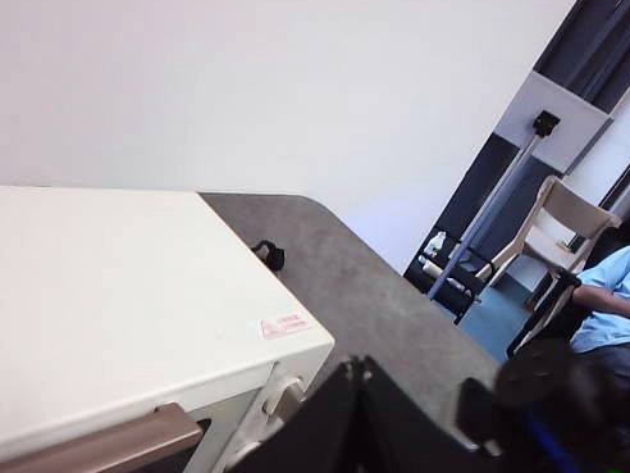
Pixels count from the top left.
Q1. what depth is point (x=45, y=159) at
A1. about 763 millimeters

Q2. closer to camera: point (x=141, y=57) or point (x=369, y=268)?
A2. point (x=141, y=57)

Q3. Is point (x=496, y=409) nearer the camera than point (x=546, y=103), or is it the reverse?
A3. point (x=496, y=409)

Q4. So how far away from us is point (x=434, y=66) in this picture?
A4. about 1158 millimeters

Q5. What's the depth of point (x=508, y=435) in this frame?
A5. about 283 millimeters

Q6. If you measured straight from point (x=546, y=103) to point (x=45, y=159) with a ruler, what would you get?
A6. about 1265 millimeters

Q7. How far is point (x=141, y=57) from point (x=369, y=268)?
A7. about 509 millimeters

